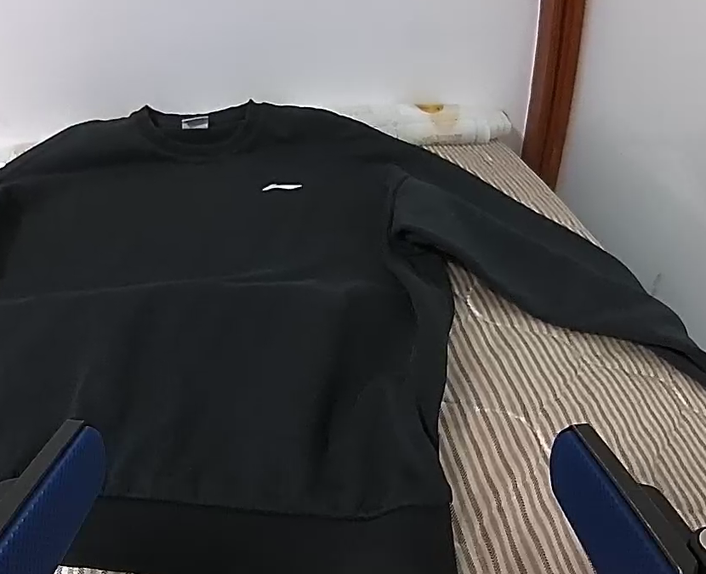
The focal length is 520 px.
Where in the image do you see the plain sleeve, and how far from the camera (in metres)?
(573, 283), 0.467 metres

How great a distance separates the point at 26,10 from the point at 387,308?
634mm

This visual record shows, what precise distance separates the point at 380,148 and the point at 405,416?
43.3 cm

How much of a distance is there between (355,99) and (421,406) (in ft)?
1.797

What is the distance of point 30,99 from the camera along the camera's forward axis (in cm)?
64.0

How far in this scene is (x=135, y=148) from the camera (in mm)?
655

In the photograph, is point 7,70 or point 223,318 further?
point 7,70

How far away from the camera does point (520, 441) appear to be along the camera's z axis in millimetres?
352

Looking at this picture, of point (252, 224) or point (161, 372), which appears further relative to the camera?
point (252, 224)

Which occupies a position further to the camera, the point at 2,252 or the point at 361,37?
the point at 361,37

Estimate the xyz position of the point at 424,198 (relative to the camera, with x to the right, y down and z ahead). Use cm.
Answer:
(7.9, -9.7, 57.8)

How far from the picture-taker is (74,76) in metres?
0.641

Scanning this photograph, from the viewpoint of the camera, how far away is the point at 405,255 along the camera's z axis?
0.509m

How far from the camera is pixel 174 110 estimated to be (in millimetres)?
714

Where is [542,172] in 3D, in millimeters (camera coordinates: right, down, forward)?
(319, -191, 840)

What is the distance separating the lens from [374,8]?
684 millimetres

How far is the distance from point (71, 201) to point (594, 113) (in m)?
0.731

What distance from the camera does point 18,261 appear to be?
48.8 centimetres
